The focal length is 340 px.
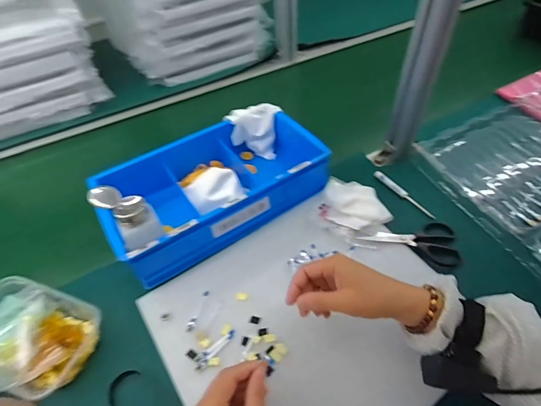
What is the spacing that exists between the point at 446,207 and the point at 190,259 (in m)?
0.437

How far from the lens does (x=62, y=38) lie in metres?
0.720

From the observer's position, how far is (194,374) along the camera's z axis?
431 millimetres

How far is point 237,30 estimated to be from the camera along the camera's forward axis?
83.0 cm

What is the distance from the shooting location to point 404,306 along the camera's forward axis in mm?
368

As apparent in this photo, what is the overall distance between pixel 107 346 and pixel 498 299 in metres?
0.491

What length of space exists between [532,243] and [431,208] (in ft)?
0.503

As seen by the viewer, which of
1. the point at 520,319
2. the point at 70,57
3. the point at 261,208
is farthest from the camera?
the point at 70,57

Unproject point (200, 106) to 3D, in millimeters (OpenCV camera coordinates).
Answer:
(-185, -256, 911)

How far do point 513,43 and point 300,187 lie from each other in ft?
2.416

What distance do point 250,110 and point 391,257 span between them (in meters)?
0.367

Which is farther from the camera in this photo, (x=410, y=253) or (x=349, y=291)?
(x=410, y=253)

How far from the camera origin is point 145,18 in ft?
2.505

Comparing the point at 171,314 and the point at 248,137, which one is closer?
the point at 171,314

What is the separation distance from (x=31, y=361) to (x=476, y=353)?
52.0 cm

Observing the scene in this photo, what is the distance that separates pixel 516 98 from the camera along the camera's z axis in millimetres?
711

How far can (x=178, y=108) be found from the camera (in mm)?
910

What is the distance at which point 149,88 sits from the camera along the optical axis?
86.4 centimetres

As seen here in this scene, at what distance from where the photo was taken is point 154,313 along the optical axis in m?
0.483

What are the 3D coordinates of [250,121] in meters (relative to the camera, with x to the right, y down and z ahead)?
(-0.036, -0.153, 0.643)

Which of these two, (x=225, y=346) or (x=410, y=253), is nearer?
(x=225, y=346)

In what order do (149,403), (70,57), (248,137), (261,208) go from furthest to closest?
(70,57), (248,137), (261,208), (149,403)

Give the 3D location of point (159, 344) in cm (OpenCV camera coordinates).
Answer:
(-14.8, 18.9, 45.8)
